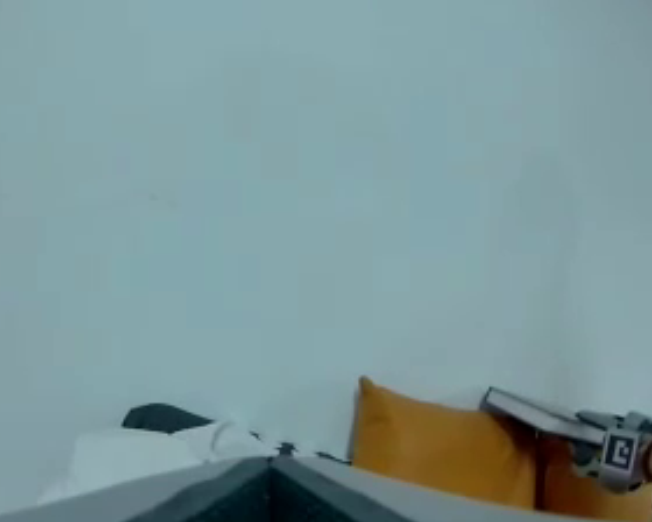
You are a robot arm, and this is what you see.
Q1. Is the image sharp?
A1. No, the image is rather soft and blurry.

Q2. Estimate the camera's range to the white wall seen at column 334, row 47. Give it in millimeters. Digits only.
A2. 626

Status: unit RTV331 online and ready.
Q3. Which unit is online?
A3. The unit online is RTV331.

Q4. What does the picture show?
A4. A mostly bare pale wall, with cushions, white fabric and a grey device with a black-and-white marker along the bottom.

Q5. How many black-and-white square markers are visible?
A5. Just one.

